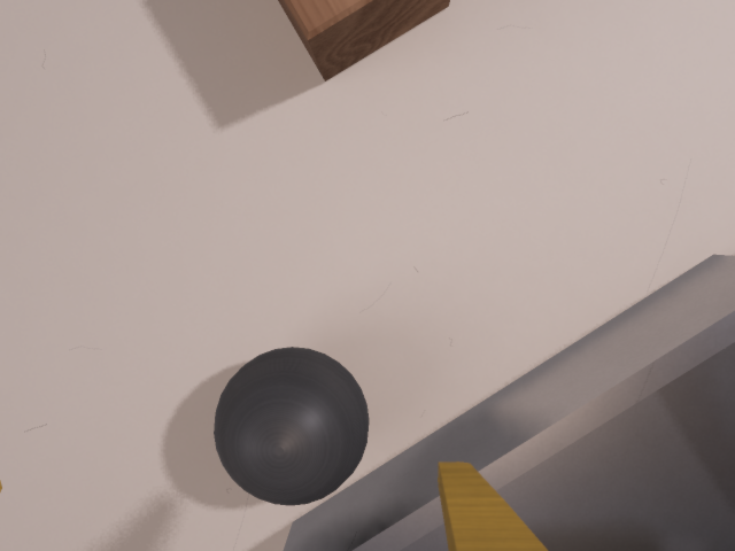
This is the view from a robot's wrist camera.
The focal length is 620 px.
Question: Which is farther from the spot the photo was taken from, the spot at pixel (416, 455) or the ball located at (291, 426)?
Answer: the spot at pixel (416, 455)

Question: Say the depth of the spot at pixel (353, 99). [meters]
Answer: 0.174 m

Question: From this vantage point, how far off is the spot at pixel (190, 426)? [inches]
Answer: 7.2 in

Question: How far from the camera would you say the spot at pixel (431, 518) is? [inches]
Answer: 5.5 in

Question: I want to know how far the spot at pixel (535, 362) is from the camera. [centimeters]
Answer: 17.8 cm

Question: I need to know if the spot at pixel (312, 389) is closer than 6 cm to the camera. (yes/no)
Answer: no

